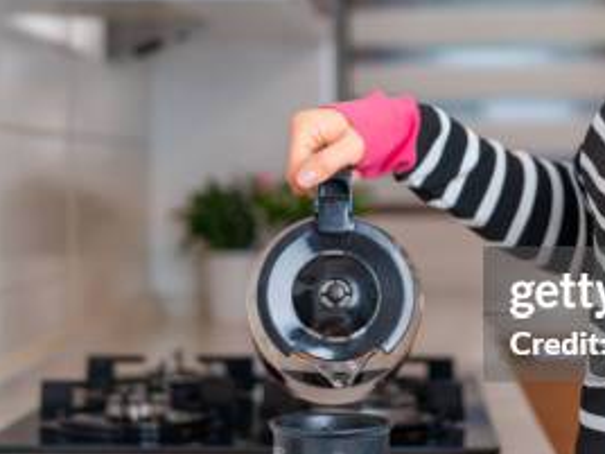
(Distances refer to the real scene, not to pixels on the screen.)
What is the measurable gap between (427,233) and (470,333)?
0.66 m

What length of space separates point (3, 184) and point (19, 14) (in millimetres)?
230

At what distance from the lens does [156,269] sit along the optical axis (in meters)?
3.14

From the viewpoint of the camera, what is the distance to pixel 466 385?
1991mm

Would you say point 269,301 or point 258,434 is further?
point 258,434

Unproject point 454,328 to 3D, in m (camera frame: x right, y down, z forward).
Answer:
(0.25, 0.17, 2.56)

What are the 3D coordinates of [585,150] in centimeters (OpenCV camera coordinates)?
(23, -6, 124)

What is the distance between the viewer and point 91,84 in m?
2.56

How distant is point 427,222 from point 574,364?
1.38 metres

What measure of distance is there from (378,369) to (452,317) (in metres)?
1.69

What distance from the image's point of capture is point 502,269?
1431mm

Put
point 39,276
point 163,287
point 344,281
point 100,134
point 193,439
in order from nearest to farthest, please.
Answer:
point 344,281 < point 193,439 < point 39,276 < point 100,134 < point 163,287

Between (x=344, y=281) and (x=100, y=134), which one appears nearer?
(x=344, y=281)

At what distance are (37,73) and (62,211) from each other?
0.25 m

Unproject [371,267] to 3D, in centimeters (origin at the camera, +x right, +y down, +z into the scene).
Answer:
(5, 3, 104)

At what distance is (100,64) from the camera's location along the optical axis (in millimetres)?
2632

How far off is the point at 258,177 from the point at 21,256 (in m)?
0.95

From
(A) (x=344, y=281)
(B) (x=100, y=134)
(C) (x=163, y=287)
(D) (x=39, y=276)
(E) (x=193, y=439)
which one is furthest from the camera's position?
(C) (x=163, y=287)

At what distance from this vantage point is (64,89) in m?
2.36

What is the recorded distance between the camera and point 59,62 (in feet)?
7.62

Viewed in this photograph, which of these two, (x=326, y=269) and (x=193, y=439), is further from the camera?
(x=193, y=439)

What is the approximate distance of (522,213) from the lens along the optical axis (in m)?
1.35

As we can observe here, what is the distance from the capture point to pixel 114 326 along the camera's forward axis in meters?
2.68
